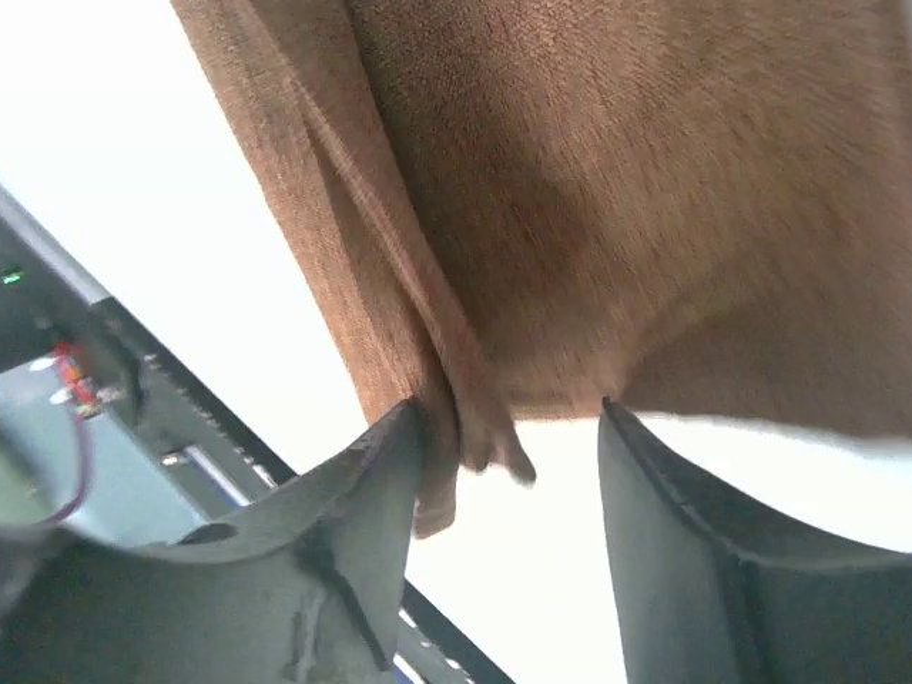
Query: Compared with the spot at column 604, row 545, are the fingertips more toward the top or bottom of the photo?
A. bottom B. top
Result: B
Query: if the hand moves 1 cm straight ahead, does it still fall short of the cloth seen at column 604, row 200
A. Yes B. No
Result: A
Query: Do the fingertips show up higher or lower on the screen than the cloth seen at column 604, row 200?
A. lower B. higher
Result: A
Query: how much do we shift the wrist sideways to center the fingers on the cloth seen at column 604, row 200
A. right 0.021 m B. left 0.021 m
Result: A
